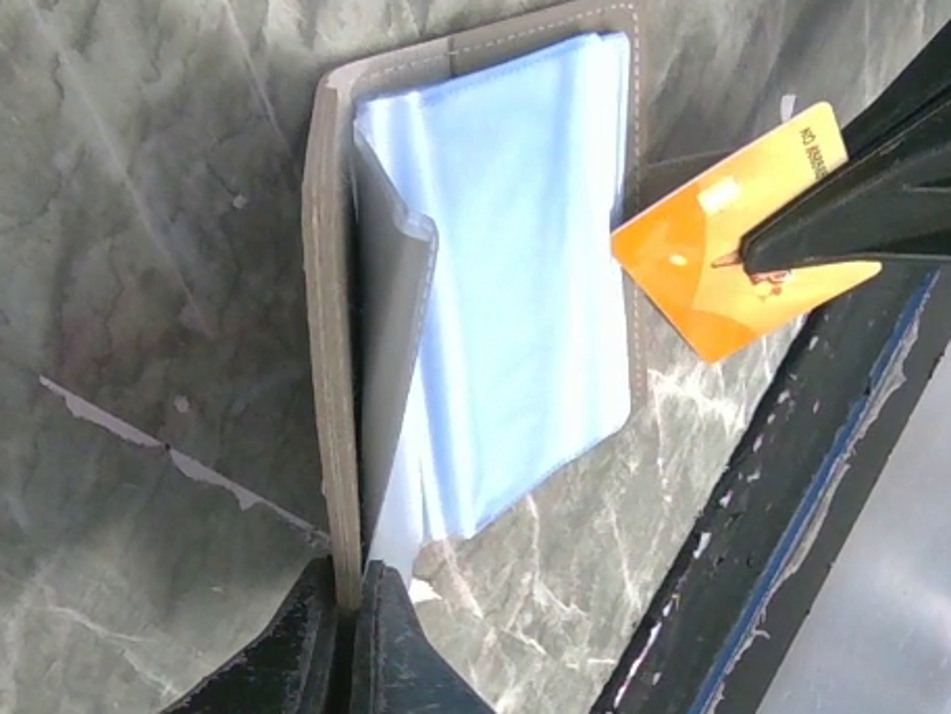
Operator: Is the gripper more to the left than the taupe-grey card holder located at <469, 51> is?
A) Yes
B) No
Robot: A) Yes
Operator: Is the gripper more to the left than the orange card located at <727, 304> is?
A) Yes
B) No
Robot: A) Yes
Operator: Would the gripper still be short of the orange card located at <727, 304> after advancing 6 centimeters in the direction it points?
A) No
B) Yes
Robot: B) Yes
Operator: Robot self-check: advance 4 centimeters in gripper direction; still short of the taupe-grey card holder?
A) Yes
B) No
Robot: A) Yes
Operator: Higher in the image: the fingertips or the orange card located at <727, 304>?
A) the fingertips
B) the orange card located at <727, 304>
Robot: B) the orange card located at <727, 304>
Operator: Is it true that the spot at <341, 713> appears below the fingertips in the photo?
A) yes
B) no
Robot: A) yes
